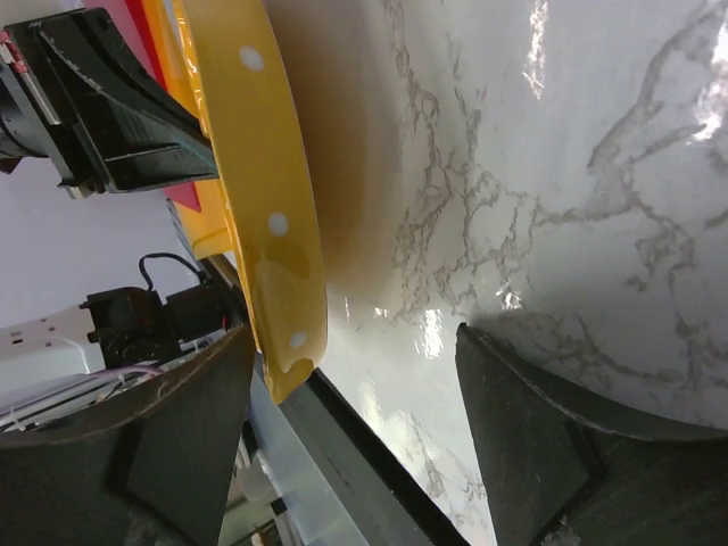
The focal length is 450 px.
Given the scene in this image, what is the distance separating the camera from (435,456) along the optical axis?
0.682 ft

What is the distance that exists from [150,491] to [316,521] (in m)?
0.571

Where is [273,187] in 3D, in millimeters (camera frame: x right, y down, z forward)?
(-27, -27, 136)

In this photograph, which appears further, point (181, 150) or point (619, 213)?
point (181, 150)

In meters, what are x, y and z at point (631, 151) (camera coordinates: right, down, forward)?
(0.051, -0.023, 0.084)

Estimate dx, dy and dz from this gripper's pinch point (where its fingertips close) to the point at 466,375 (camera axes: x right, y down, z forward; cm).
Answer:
(3.5, 1.1, -1.0)

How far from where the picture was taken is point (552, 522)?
78 mm

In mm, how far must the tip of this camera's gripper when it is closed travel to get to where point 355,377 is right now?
121

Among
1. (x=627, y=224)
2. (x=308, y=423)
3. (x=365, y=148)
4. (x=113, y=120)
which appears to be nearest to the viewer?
(x=627, y=224)

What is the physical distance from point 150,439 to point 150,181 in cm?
25.2

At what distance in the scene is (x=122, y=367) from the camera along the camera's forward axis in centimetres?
47.9

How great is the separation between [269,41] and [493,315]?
0.109 meters

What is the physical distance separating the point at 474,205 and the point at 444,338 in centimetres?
5.8

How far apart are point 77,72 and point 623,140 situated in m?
0.274

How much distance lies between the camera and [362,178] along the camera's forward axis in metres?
0.174

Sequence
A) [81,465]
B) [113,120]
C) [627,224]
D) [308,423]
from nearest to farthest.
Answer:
[81,465] < [627,224] < [113,120] < [308,423]

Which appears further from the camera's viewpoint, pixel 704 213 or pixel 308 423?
pixel 308 423

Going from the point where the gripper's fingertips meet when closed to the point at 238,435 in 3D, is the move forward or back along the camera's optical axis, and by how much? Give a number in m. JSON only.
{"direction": "back", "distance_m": 0.023}

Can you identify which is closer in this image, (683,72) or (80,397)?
(683,72)

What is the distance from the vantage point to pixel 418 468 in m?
0.230

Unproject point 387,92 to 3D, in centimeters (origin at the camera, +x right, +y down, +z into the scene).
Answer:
(0.8, -5.8, 14.1)

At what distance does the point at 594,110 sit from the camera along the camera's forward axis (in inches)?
3.43

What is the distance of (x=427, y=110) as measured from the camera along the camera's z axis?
0.422 feet

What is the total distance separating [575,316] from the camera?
109 millimetres

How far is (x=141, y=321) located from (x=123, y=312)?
2.3cm

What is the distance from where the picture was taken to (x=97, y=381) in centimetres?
76.9

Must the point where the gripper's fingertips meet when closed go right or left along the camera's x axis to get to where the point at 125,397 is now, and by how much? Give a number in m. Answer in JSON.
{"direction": "left", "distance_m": 0.044}
